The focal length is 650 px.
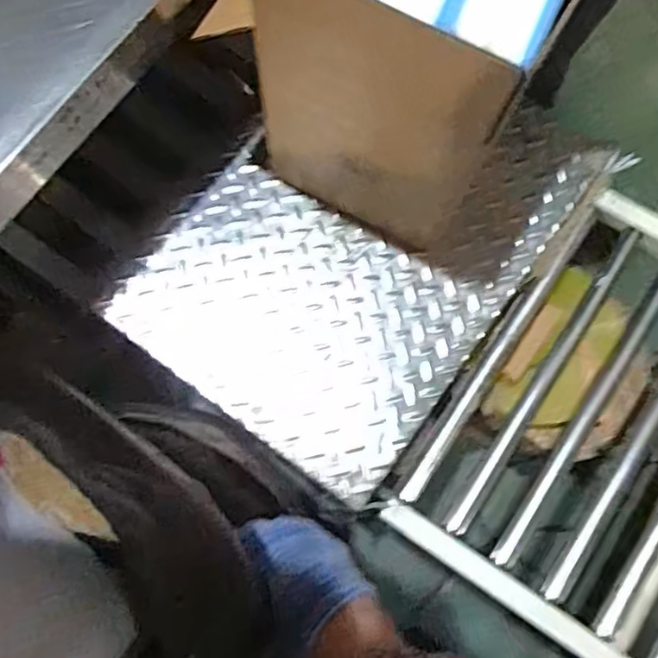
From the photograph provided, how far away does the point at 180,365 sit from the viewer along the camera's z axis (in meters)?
0.93

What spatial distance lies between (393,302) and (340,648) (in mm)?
631

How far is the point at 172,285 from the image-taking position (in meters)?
0.95

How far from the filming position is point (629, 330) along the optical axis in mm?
1005

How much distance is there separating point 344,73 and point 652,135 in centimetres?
123.7

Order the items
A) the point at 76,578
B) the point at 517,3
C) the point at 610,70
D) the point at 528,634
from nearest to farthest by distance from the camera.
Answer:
the point at 76,578, the point at 517,3, the point at 528,634, the point at 610,70

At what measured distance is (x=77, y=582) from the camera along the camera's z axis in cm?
24.5

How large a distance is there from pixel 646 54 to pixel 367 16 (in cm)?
131.2

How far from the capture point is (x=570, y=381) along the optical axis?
3.528 ft

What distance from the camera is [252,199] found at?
0.98 meters

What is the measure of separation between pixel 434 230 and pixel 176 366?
1.395 feet

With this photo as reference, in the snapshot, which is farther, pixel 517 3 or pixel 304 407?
pixel 304 407

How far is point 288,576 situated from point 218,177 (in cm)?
72.4

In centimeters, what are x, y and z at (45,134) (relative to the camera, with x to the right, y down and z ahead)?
(-29.5, -20.3, 67.9)

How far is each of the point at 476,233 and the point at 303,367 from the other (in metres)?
0.33

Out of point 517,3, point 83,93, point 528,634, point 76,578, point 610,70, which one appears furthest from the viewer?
point 610,70

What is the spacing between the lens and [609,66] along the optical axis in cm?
157.8

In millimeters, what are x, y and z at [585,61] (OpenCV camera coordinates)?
(616, -641, 1565)

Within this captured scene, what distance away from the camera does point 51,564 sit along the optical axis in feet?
0.81

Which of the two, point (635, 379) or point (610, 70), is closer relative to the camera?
point (635, 379)

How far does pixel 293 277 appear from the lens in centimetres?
95.3

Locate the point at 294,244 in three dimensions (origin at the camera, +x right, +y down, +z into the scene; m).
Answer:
(-0.051, -0.125, 0.967)
